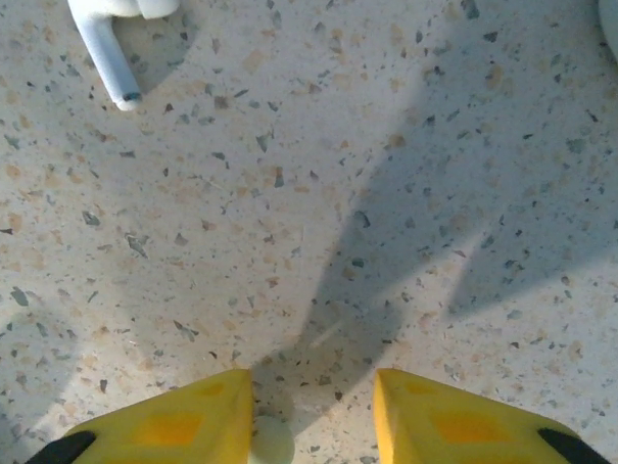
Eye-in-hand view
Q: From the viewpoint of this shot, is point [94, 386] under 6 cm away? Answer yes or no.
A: No
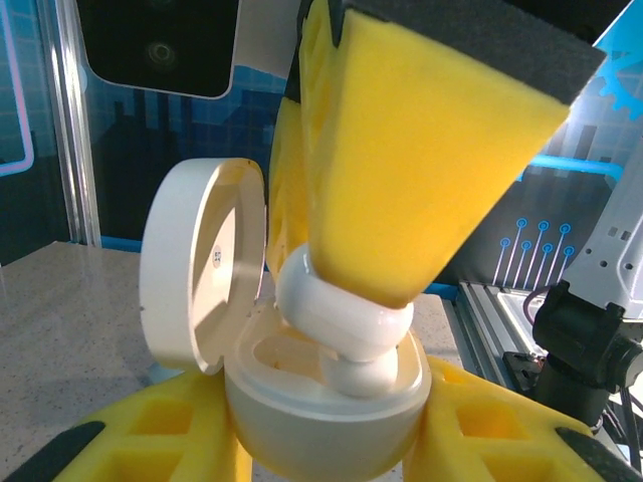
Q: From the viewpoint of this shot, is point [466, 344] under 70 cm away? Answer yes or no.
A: Yes
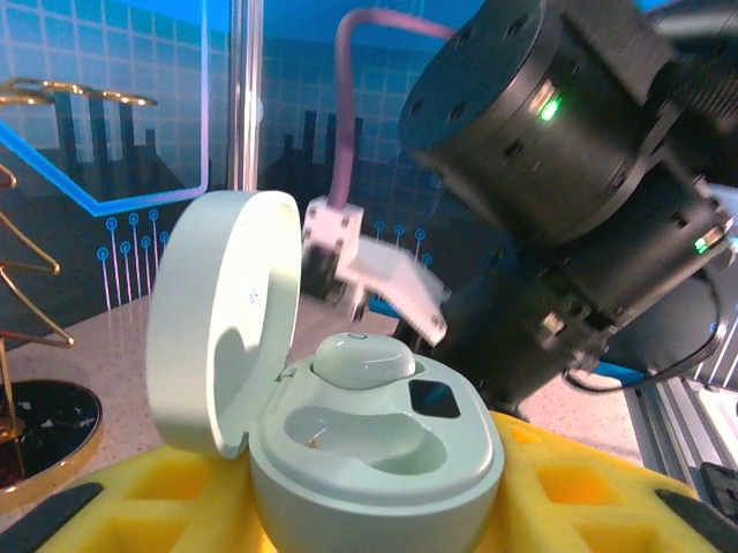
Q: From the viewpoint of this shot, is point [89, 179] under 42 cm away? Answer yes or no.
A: No
